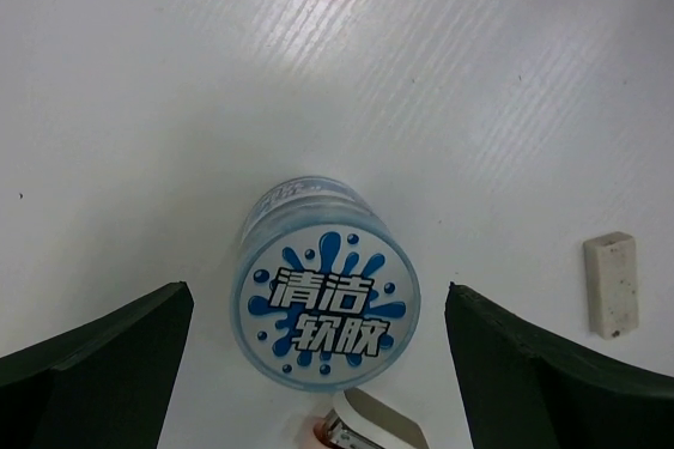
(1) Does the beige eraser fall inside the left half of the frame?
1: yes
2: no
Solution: 2
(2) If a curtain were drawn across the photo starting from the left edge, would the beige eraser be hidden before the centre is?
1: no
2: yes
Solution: 1
